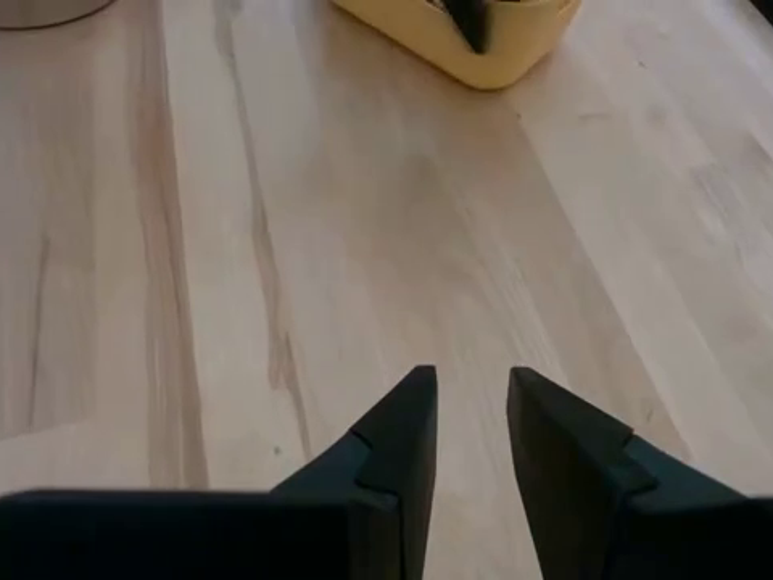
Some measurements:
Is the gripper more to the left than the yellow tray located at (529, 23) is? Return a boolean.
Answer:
True
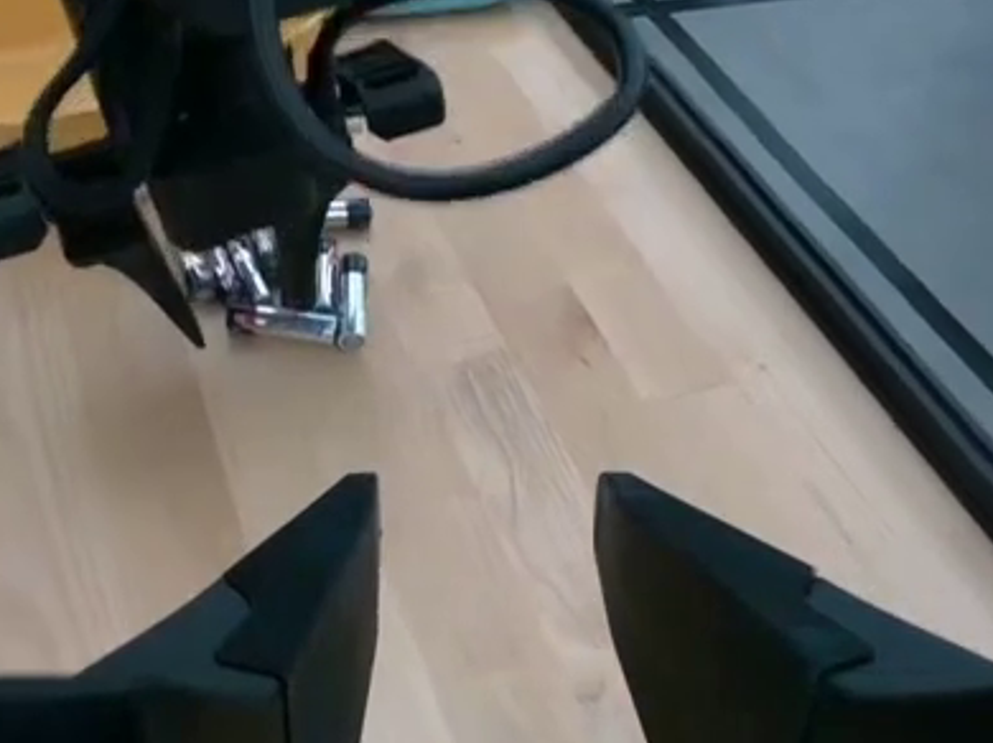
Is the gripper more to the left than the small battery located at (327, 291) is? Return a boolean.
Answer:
False
